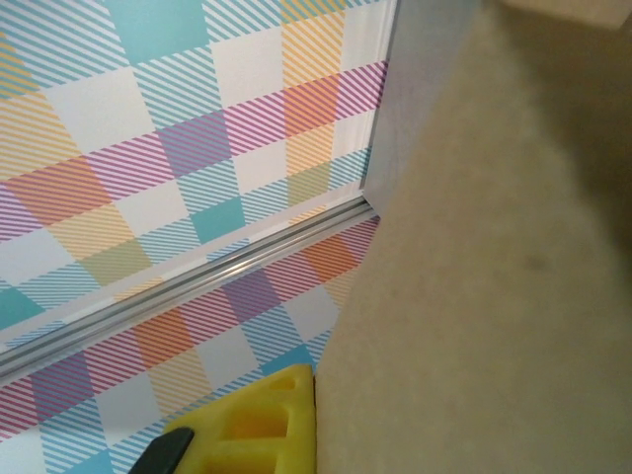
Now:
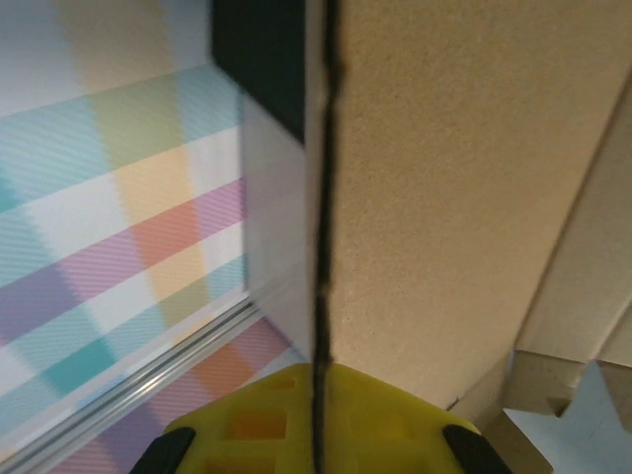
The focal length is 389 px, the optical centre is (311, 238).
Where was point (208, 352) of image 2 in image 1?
[320, 237]
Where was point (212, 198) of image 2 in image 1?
[358, 76]
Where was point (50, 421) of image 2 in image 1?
[191, 262]
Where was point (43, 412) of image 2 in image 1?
[188, 251]
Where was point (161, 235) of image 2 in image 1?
[308, 104]
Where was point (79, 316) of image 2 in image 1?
[230, 168]
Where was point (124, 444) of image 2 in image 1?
[243, 296]
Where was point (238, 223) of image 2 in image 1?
[372, 111]
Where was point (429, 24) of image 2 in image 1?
out of view
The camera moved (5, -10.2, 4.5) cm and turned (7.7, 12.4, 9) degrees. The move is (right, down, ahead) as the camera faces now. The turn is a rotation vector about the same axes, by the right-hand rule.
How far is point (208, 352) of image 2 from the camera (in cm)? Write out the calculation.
Match in image 1: (320, 237)
Lens distortion: small
Corrected for the turn = (320, 237) rotated by (-7.7, -12.4, -9) degrees = (239, 295)
Shift in y = 295 − 352 = -57 px
Pixels from centre = 295 − 238 = 57 px
Depth = (focal length × move down − pixels from centre × move ahead) / shift = (389 × (-10.2) − 57 × 4.5) / (-57) = (-3967.8 − 256.5) / (-57) = -4224.3 / (-57) = 74.1 cm
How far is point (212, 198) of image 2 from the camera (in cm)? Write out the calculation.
Match in image 1: (358, 76)
Lens distortion: small
Corrected for the turn = (358, 76) rotated by (-7.7, -12.4, -9) degrees = (253, 135)
Shift in y = 135 − 198 = -63 px
Pixels from centre = 135 − 238 = -103 px
Depth = (focal length × move down − pixels from centre × move ahead) / shift = (389 × (-10.2) − (-103) × 4.5) / (-63) = (-3967.8 − (-463.5)) / (-63) = -3504.3 / (-63) = 55.6 cm
